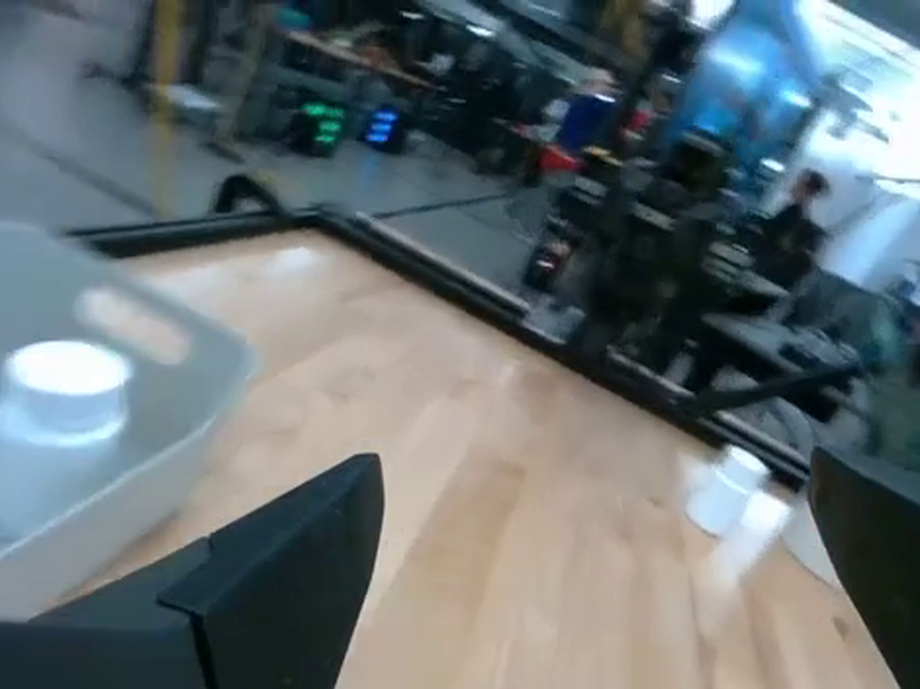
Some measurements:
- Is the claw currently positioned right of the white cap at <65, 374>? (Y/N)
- Y
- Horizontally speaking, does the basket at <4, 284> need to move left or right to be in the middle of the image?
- right
